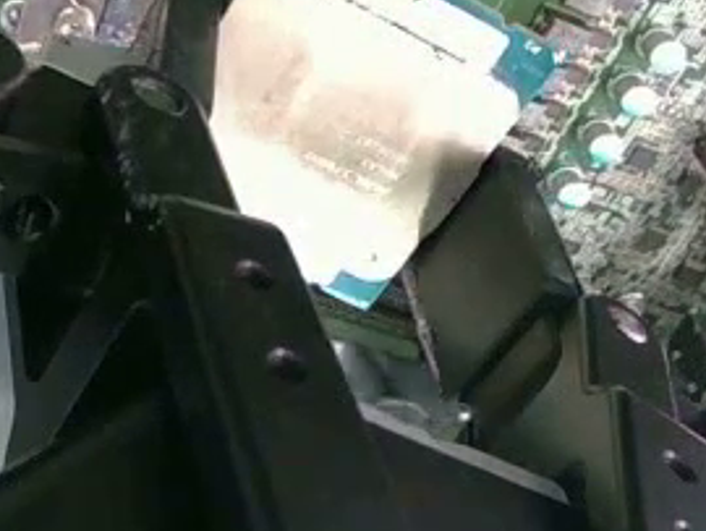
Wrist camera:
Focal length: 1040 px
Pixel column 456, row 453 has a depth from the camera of 9.8 cm.
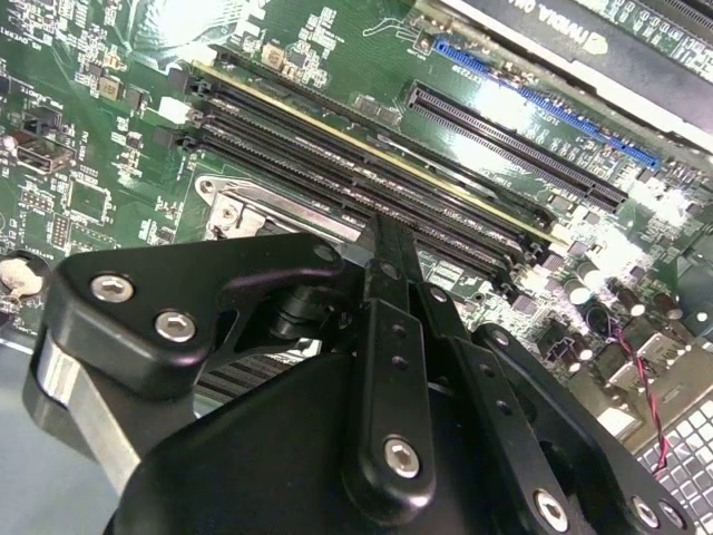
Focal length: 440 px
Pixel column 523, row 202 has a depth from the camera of 17.5 cm.
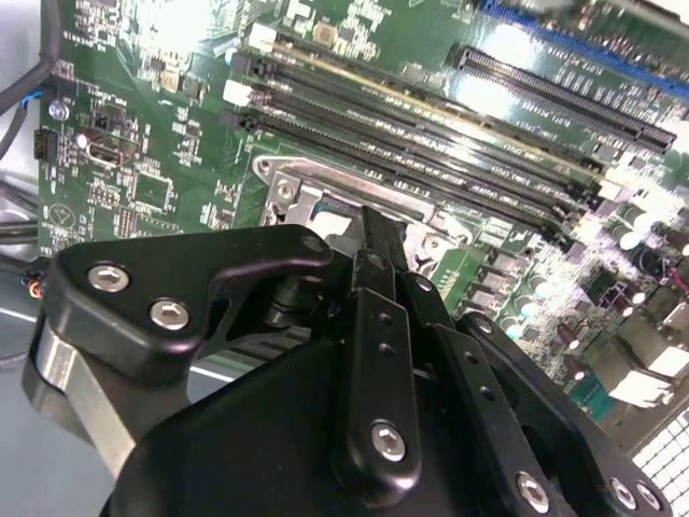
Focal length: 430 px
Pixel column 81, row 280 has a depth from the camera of 7.0 cm.
